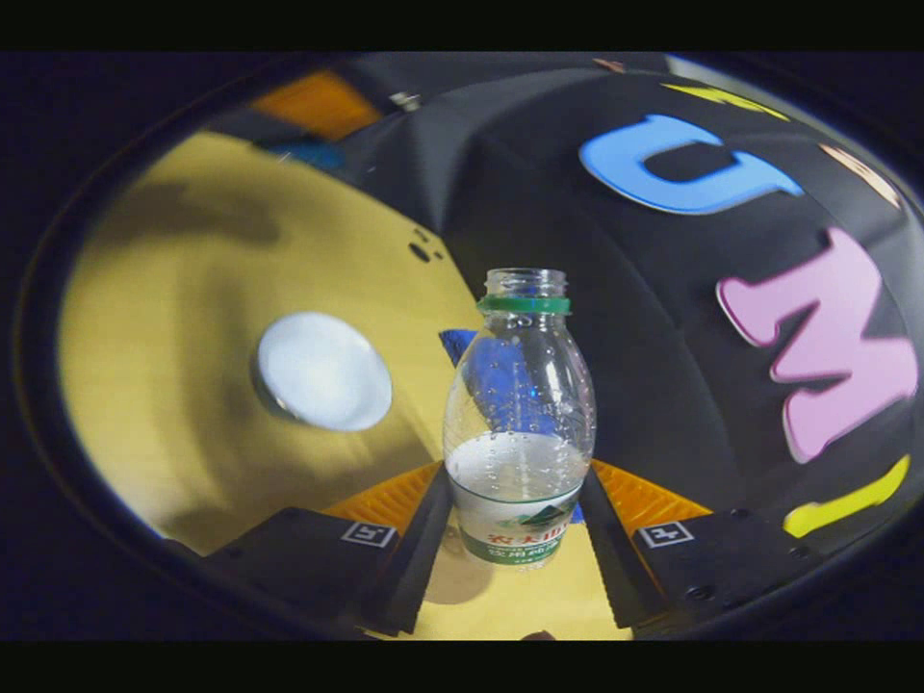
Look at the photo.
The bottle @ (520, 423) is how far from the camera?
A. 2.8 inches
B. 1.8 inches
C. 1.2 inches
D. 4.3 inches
D

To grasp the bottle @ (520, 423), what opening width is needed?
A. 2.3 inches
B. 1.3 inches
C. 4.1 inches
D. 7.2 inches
A

